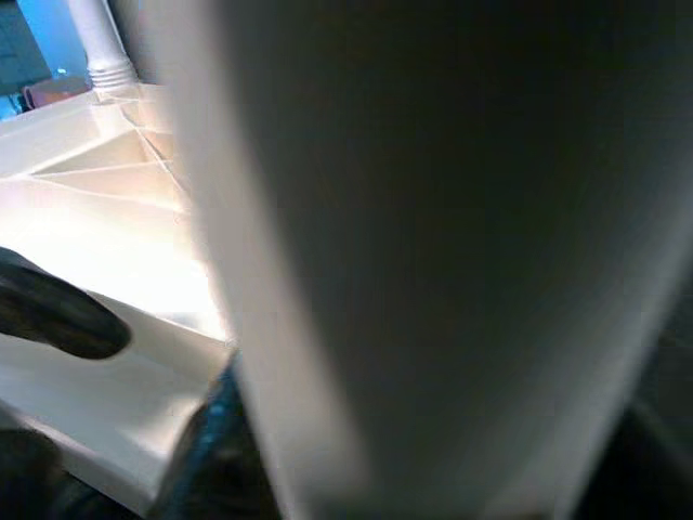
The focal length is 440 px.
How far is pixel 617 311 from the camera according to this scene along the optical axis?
0.057 metres

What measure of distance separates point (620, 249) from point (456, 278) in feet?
0.072

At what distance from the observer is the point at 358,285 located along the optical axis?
0.047 m

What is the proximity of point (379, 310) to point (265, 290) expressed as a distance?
0.045ft

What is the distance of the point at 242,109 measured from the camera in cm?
4.4

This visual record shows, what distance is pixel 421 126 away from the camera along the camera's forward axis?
4.0 centimetres

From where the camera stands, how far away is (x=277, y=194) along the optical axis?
46 mm

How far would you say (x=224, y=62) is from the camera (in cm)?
4.3

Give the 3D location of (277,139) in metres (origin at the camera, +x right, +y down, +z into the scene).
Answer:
(-0.007, -0.012, 0.044)

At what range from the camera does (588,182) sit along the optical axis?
1.76 inches

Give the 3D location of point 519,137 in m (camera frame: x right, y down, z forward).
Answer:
(0.016, -0.011, 0.041)

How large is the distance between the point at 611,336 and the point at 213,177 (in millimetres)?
55

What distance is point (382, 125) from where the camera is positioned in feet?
0.134

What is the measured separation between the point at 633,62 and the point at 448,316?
3.0 centimetres

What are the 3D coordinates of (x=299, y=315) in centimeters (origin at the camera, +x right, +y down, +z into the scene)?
(-0.6, 0.7, 5.1)

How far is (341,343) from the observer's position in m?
0.051

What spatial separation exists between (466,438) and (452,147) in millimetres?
38
